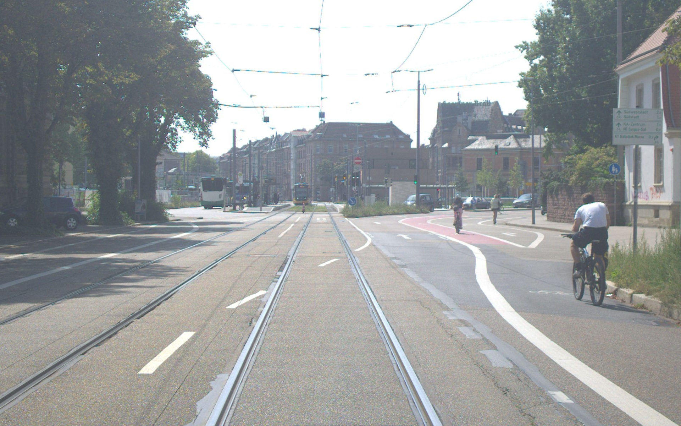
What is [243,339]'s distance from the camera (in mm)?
12813

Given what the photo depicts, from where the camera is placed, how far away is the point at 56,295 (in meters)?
18.1

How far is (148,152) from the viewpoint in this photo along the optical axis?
74.0 m

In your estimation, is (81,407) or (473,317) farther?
(473,317)

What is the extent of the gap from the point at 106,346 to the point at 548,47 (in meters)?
67.9

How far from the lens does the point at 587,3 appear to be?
241ft

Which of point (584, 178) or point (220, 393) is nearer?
point (220, 393)

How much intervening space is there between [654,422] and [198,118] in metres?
68.1

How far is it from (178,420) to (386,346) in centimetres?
429

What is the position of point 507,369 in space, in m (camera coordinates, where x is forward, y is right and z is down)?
(10.56, 1.47, 1.39)

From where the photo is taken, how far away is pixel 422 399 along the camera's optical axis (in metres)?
9.40

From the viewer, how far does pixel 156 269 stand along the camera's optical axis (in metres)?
23.9

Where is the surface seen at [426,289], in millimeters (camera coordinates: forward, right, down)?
(19473, 1407, 1281)

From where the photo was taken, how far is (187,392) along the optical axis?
9.56m

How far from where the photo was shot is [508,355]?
1140 centimetres

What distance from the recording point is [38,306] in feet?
54.1

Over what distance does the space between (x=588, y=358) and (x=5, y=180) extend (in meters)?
52.0

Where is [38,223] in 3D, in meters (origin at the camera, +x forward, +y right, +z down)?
(45.37, -11.20, 0.57)

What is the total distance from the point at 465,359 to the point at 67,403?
154 inches

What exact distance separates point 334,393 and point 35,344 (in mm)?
4313

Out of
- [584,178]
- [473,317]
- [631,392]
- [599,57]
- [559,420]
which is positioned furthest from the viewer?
[599,57]

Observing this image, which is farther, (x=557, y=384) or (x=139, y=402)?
(x=557, y=384)

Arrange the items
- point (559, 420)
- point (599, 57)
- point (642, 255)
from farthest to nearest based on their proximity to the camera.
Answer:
point (599, 57)
point (642, 255)
point (559, 420)
